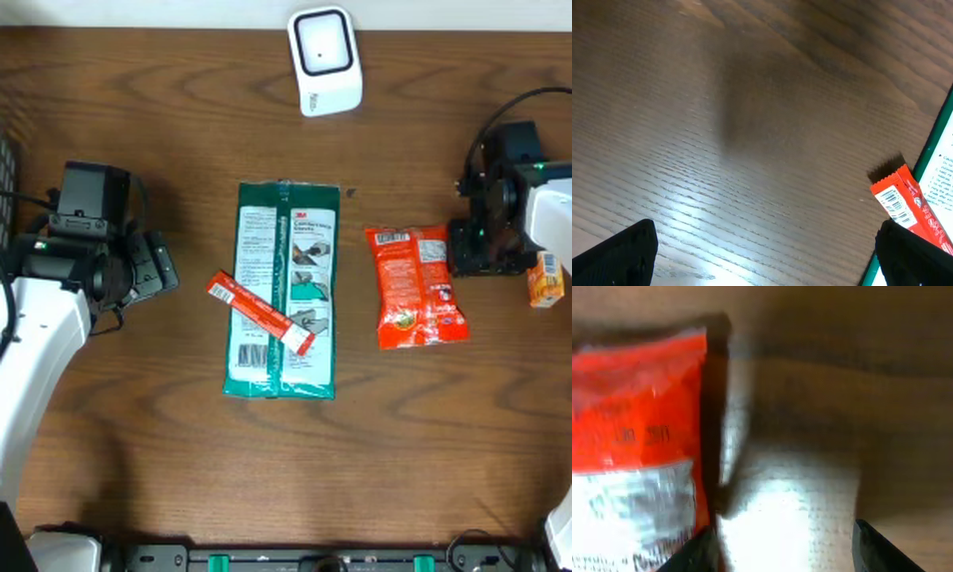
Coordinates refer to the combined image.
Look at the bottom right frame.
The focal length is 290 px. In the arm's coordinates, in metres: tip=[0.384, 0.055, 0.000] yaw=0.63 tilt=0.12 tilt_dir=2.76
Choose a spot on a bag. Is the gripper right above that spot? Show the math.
Bag: at (604, 462)
Spot straight below the gripper: (778, 528)
Gap right in the image ≈ -0.039 m
Gap up in the image ≈ 0.038 m
Image right, in the arm's axes = (cos(yaw), sin(yaw)) = (cos(0.63), sin(0.63)) = (0.808, 0.589)
Image up, in the arm's axes = (-sin(yaw), cos(yaw)) = (-0.589, 0.808)
Move = gap right × image right + gap up × image up = -0.039 × (0.808, 0.589) + 0.038 × (-0.589, 0.808) = (-0.054, 0.008) m
Goal = tip + move = (0.384, 0.055) + (-0.054, 0.008) = (0.330, 0.063) m
Length of the move = √((-0.054)² + 0.008²) = 0.055 m
Lined up (within 0.02 m)? 0.055 ≥ 0.02, so no
